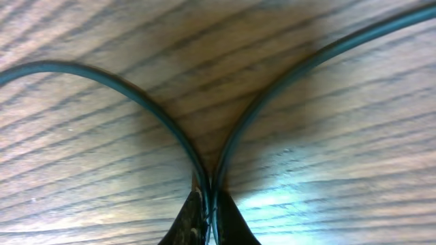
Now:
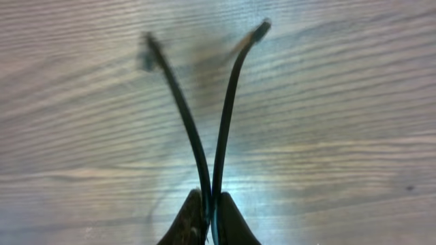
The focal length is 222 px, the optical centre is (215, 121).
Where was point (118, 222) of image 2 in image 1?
out of view
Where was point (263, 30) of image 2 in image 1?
out of view
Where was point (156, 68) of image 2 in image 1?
out of view
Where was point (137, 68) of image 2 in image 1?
out of view
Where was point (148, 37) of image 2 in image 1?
out of view
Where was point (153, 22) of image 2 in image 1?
out of view
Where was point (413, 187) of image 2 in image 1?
out of view
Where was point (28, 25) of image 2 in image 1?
out of view
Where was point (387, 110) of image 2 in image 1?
out of view
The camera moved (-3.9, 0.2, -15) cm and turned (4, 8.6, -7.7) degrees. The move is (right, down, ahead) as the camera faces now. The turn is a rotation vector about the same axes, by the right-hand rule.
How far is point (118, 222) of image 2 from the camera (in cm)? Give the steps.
In image 1: out of view, so can't triangulate
Estimated depth: about 26.9 cm
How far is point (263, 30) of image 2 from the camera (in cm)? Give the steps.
In image 1: out of view, so can't triangulate
Estimated depth: about 20.2 cm
